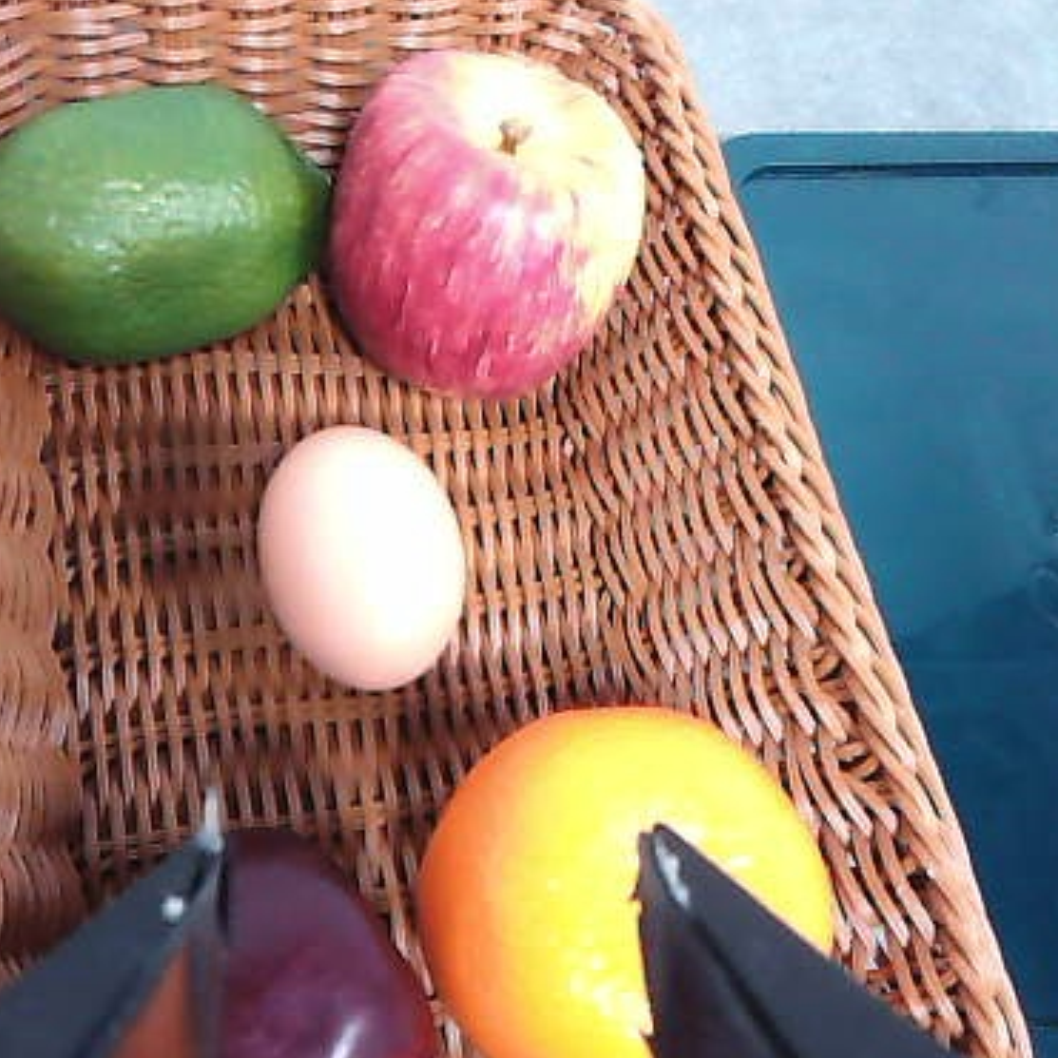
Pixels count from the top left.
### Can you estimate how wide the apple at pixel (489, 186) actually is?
~6.8 centimeters

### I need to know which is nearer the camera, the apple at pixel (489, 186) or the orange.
The orange

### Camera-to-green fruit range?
~26.8 centimeters

